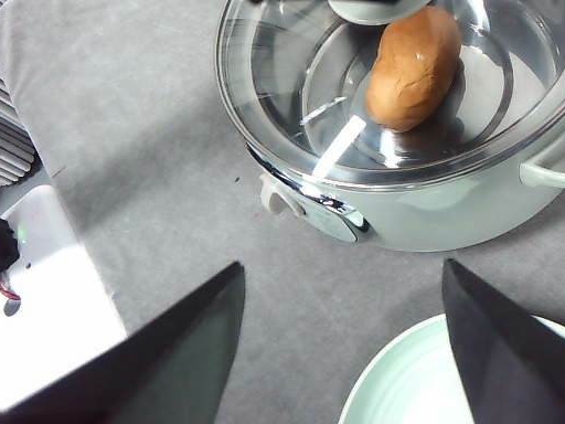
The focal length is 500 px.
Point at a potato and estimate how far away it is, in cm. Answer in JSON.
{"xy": [414, 67], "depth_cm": 32.5}
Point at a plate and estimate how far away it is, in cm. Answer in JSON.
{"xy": [409, 384], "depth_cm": 33.3}
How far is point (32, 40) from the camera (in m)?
0.635
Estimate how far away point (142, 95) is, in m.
0.535
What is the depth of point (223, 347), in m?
0.105
